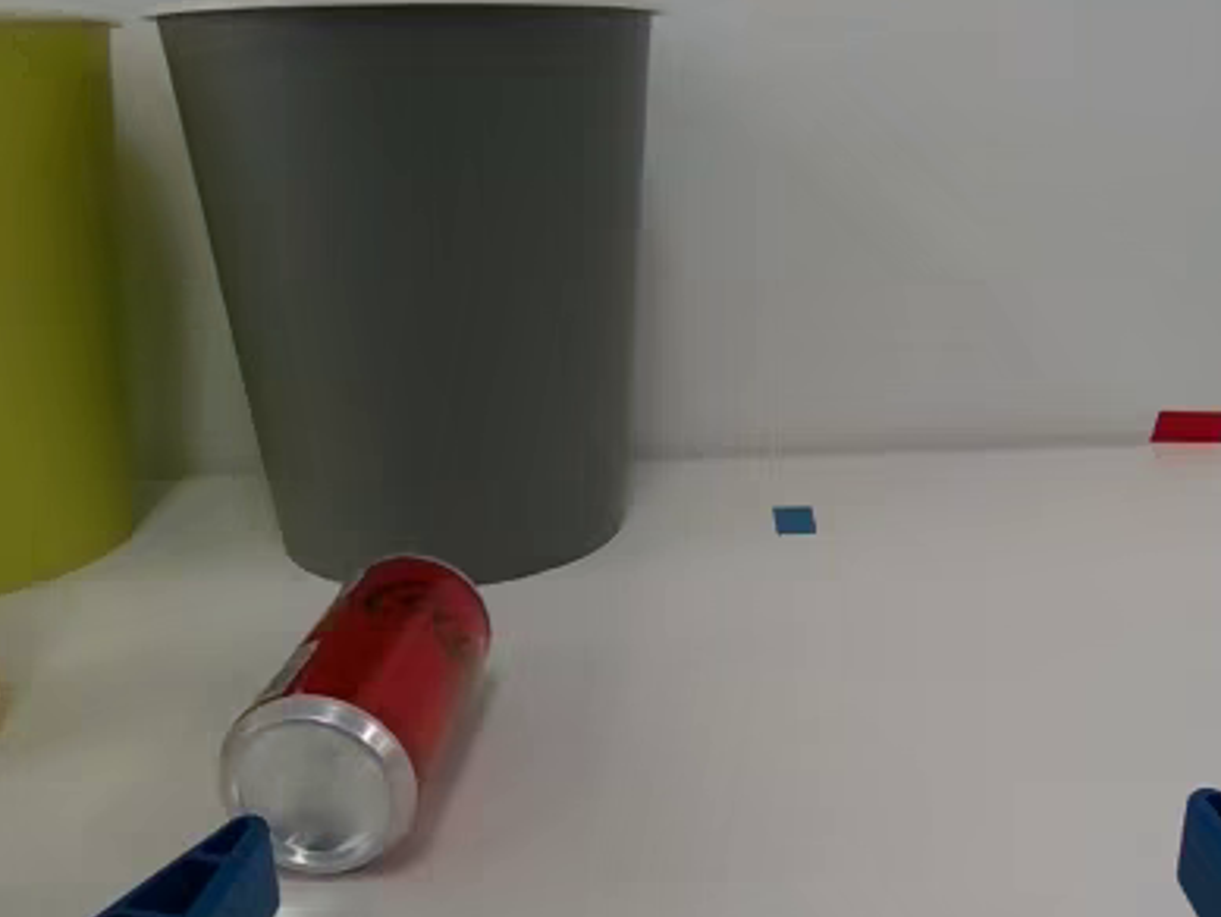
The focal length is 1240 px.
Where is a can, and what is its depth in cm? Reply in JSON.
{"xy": [365, 708], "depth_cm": 31.9}
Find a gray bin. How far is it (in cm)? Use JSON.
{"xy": [422, 287], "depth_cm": 46.6}
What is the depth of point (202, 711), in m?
0.416
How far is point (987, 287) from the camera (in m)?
0.672
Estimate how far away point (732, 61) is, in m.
0.622
